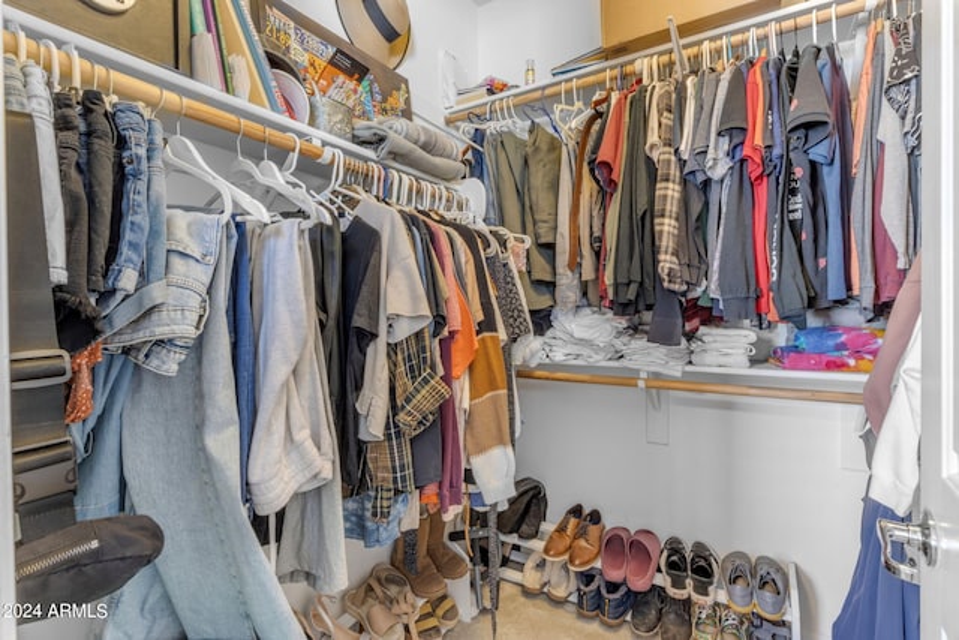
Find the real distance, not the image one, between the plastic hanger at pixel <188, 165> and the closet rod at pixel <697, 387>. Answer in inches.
The distance is about 61.9 in.
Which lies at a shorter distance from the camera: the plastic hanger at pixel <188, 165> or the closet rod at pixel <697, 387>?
It's the plastic hanger.
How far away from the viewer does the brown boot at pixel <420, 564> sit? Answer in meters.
2.056 m from the camera.
